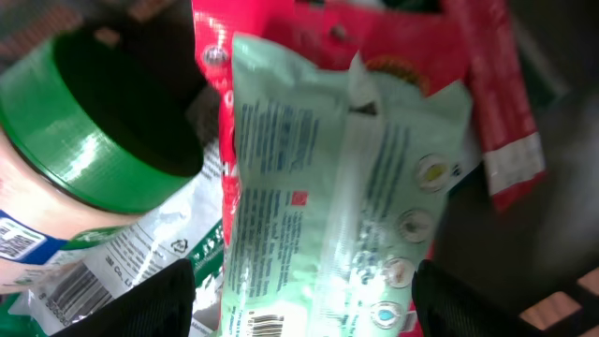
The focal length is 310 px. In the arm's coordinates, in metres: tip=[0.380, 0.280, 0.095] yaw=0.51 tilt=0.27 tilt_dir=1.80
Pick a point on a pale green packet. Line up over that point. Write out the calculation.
Pale green packet: at (343, 168)
Going straight down, the gripper lands at: (297, 260)
Error right in the image ≈ 0.015 m
Error up in the image ≈ 0.033 m
Image right, in the arm's axes = (cos(yaw), sin(yaw)) = (cos(0.51), sin(0.51)) = (0.873, 0.488)
Image up, in the arm's axes = (-sin(yaw), cos(yaw)) = (-0.488, 0.873)
Move = error right × image right + error up × image up = 0.015 × (0.873, 0.488) + 0.033 × (-0.488, 0.873) = (-0.003, 0.036) m
Target = tip + move = (0.380, 0.280) + (-0.003, 0.036) = (0.377, 0.316) m
Length of the move = √((-0.003)² + 0.036²) = 0.036 m
Lined up already (within 0.02 m)? 0.036 ≥ 0.02, so no
